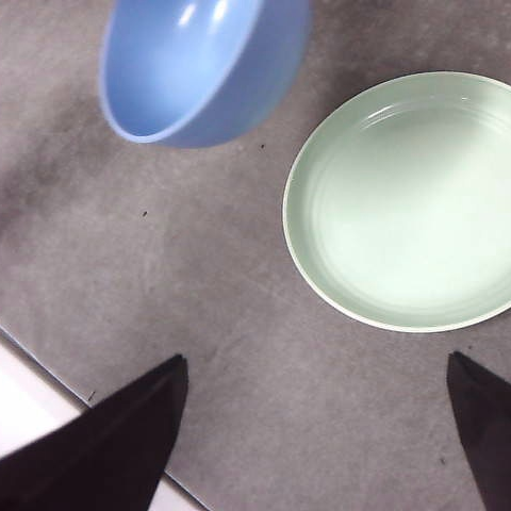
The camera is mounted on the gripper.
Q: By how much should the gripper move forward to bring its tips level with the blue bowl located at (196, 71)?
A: 25.0 cm
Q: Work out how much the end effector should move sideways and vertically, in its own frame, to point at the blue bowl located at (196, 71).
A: Left: 8.3 cm, up: 6.9 cm
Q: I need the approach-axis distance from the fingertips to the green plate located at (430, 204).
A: 23.8 cm
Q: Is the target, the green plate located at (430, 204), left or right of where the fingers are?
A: Right
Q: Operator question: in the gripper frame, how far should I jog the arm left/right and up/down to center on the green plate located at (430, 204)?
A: Right: 8.3 cm, down: 2.2 cm
